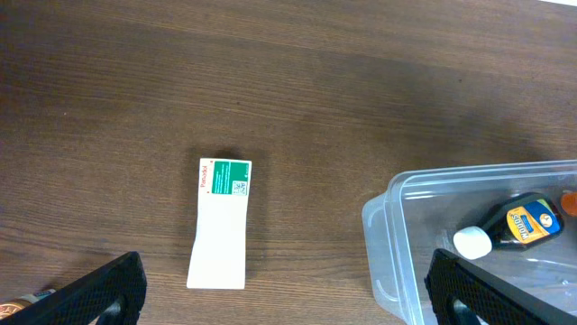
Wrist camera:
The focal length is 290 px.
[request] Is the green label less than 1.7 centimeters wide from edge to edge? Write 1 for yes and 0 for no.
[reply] 0
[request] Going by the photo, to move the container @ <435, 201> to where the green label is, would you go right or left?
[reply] left
